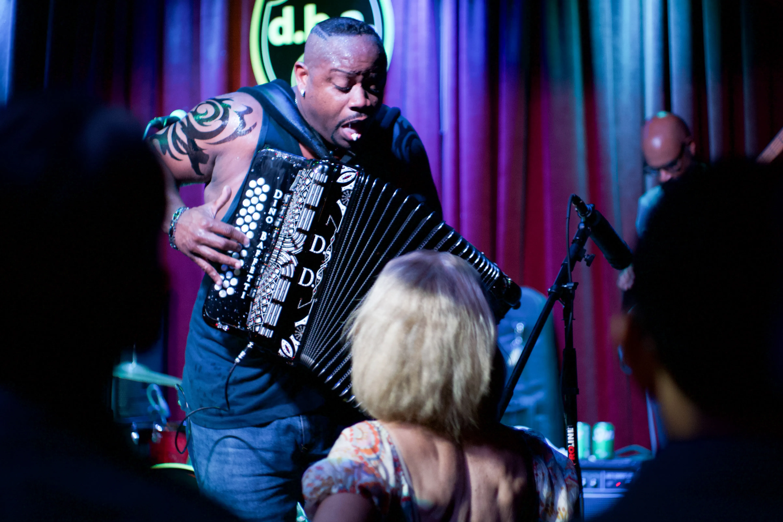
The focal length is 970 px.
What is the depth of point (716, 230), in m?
0.98
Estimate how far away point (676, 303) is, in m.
0.99
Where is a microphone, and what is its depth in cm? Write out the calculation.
Location: (604, 235)
Opposite edges: (574, 195), (626, 266)
Apparent span = sqrt((626 - 574)^2 + (266 - 195)^2) = 88 px
Actual span: about 17.0 cm
Distance from the camera = focal length * actual span / apparent span = 970 * 17.0 / 88 = 187.4 cm
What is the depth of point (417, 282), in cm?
137.8
